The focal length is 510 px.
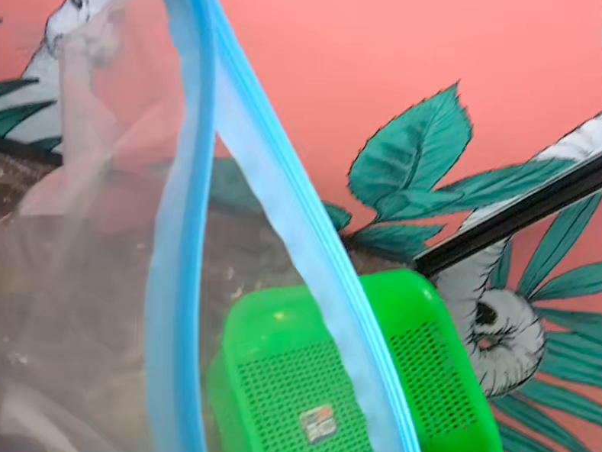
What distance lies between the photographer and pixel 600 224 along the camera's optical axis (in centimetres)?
78.5

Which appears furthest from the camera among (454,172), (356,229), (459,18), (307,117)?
(356,229)

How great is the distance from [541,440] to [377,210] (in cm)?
39.2

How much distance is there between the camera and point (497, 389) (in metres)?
0.830

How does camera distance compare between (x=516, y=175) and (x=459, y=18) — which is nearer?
(x=459, y=18)

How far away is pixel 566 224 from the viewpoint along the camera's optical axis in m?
0.823

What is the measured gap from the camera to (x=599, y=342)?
74.2 cm

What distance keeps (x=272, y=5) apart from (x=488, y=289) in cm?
59.7

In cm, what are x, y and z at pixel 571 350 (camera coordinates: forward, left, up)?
(76.6, -38.1, -16.9)

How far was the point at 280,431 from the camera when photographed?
537 millimetres

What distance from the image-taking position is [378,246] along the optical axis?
90.2 cm

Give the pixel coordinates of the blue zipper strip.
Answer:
(185,272)

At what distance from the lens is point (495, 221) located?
884 mm

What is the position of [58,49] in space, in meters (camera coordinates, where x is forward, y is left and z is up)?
(0.467, 0.226, 0.152)

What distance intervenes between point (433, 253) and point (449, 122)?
33.7 cm

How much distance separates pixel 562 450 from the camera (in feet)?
2.421

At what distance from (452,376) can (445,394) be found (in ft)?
0.083

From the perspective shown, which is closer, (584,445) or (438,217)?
(584,445)
